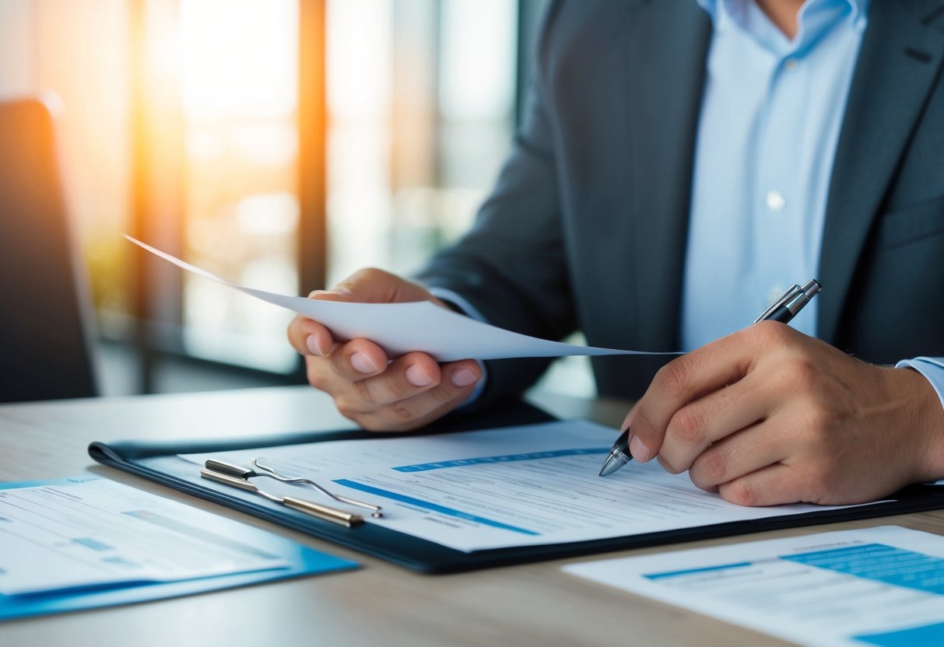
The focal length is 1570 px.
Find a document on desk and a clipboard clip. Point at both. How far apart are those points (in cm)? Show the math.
Document on desk: at (502, 487), depth: about 64.6 cm
Clipboard clip: at (289, 501), depth: about 60.3 cm
Difference across the image: about 8.3 cm
Depth difference = 64.6 - 60.3 = 4.3 cm
Total distance = sqrt(difference across the image^2 + depth difference^2) = sqrt(8.3^2 + 4.3^2) = 9.3 cm
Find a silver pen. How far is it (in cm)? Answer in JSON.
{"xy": [771, 315], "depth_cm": 69.1}
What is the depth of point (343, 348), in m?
0.726
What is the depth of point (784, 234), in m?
0.971
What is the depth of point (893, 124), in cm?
87.9
